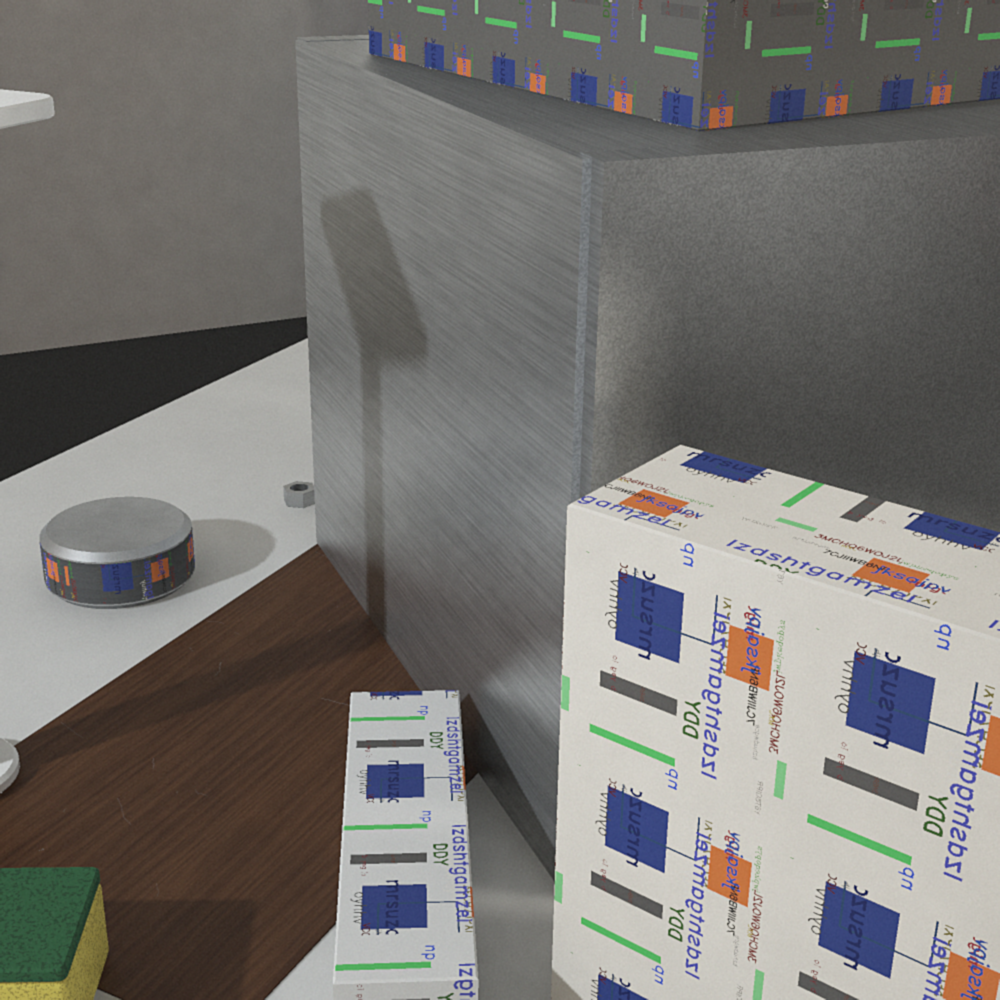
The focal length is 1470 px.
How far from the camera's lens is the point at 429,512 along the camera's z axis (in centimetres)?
68.7

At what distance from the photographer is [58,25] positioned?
11.408 ft

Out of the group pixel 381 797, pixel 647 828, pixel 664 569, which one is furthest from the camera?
pixel 381 797

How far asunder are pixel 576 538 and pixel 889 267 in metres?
0.174

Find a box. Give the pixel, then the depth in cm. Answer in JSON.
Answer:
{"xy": [405, 853], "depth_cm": 55.8}

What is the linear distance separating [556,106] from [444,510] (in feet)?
0.613

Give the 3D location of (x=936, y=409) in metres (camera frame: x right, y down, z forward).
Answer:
(0.170, -0.035, 0.573)

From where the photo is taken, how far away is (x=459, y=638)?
673 millimetres

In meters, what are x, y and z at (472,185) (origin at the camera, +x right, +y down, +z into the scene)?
(-0.011, -0.124, 0.578)

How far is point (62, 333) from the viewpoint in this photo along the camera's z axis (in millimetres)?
3749

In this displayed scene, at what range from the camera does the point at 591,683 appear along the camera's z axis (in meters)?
0.472

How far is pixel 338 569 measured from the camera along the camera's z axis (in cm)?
86.1

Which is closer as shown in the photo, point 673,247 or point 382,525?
point 673,247

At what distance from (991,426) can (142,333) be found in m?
3.472

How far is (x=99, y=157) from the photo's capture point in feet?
11.913

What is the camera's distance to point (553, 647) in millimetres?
569

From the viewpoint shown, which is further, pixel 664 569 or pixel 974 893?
pixel 664 569

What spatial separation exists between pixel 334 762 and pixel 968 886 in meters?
0.345
